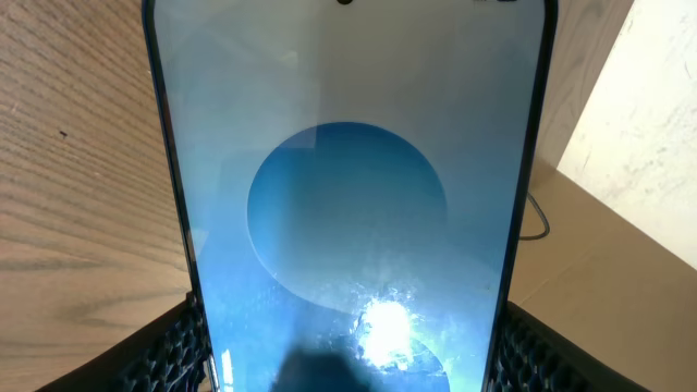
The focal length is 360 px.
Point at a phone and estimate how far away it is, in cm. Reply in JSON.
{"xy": [352, 108], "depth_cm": 7.0}
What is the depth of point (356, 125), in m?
0.071
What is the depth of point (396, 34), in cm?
6.4
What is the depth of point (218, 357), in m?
0.093
